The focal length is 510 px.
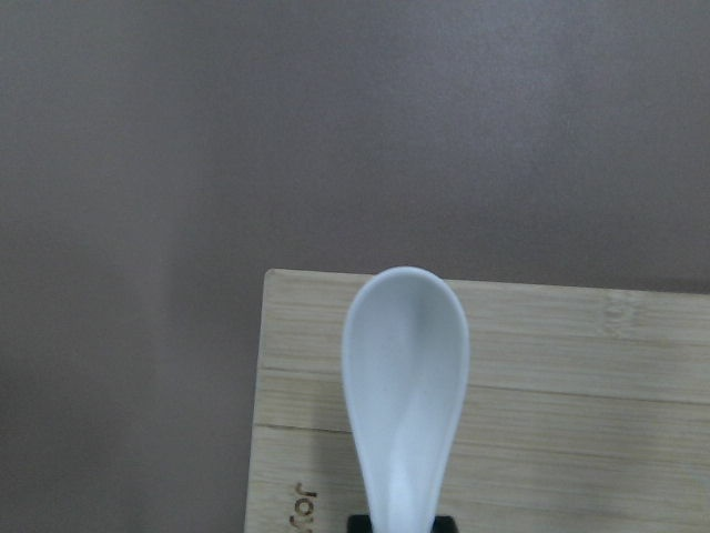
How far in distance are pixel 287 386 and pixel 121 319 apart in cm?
8.4

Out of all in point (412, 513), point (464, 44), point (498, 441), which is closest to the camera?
point (412, 513)

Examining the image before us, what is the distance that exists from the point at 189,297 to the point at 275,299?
0.138ft

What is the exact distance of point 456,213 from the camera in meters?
0.224

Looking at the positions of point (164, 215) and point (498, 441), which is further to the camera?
point (164, 215)

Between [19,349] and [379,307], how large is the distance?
174 mm

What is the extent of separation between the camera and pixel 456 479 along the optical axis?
0.206 meters

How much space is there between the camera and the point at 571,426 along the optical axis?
0.204 meters

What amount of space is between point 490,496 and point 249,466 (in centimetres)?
10.2

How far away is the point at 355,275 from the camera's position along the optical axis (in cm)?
21.8

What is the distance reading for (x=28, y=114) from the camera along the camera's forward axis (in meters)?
0.243

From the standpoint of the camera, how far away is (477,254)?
8.74 inches

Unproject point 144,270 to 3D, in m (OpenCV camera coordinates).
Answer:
(-0.096, 0.003, 0.233)

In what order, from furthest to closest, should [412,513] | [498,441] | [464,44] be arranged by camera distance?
[464,44] → [498,441] → [412,513]

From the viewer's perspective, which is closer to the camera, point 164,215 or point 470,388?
point 470,388

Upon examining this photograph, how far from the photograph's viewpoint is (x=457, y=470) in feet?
0.678

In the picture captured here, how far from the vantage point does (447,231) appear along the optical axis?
22.4 centimetres

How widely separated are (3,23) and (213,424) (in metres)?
0.218

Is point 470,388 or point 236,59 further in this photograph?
point 236,59

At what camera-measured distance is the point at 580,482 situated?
0.662 ft

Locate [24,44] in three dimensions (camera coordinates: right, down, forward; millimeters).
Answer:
(-160, -106, 246)

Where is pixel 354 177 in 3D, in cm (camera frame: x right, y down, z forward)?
(-0.1, -3.9, 22.9)

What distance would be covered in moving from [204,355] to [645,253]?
0.195 meters
